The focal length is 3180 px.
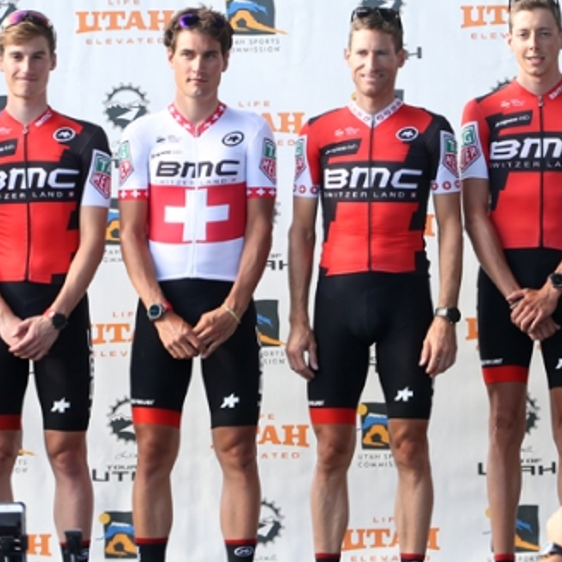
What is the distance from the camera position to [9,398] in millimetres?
10481

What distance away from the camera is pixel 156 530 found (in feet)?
34.1

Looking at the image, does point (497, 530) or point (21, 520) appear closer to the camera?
point (21, 520)

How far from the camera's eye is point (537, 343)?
1120cm

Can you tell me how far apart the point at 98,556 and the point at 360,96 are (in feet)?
7.35

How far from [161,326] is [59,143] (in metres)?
0.83

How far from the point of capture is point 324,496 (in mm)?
10393

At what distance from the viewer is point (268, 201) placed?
413 inches

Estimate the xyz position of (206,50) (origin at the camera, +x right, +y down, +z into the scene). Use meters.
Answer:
(-0.25, -0.76, 10.54)

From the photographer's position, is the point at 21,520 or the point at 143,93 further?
the point at 143,93

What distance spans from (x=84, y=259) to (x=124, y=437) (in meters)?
1.57

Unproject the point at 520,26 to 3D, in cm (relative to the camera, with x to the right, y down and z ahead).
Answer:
(81, -86, 1068)

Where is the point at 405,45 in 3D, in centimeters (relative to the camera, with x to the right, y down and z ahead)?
(46, -86, 1163)

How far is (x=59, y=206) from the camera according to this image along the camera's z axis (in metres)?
10.6

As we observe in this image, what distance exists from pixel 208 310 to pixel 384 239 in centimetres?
62

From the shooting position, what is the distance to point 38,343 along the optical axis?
406 inches

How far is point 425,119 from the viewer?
1064 centimetres

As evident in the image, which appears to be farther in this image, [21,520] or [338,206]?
[338,206]

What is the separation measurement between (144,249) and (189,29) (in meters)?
0.74

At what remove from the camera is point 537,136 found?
10600 millimetres

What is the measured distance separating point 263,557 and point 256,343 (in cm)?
158
